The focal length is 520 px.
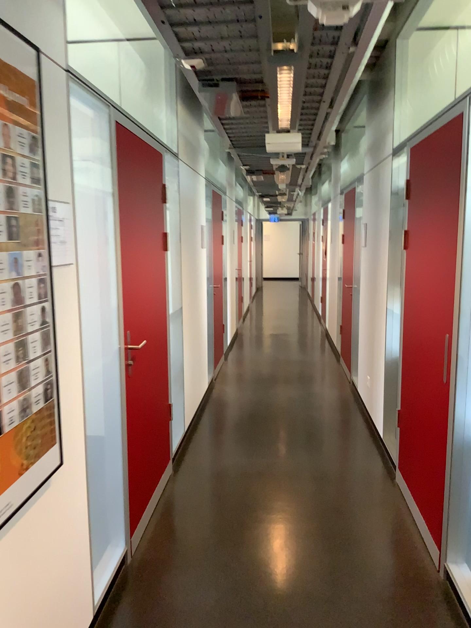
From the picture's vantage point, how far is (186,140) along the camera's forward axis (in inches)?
166

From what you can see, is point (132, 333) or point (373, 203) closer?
point (132, 333)

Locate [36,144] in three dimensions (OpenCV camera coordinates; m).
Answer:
(-0.58, -0.48, 1.54)

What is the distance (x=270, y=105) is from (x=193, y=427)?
2.74 metres

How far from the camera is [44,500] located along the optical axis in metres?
1.63

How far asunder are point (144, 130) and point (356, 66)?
1.07 m

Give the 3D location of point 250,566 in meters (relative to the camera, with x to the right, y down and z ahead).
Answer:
(0.08, 1.26, 2.53)

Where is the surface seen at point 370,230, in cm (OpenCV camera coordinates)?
(109, -61, 418)

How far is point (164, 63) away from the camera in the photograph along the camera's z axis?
3.74 meters

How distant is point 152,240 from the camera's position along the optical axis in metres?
2.99

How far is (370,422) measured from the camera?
4.25 meters

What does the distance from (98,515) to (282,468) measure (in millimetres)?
1727

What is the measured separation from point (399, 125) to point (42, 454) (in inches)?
127

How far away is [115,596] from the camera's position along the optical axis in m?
2.33

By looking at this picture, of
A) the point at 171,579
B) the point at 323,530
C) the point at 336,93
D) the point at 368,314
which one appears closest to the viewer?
the point at 171,579

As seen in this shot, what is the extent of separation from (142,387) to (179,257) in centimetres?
139

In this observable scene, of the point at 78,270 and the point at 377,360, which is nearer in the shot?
the point at 78,270

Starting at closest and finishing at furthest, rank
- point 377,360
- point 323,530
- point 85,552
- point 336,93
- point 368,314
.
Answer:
point 85,552 < point 336,93 < point 323,530 < point 377,360 < point 368,314

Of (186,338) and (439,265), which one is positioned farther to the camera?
(186,338)

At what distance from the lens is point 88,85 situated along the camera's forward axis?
6.59ft

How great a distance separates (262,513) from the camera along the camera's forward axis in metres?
3.03

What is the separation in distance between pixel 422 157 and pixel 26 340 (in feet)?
6.68

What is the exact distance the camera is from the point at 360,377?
15.9 feet
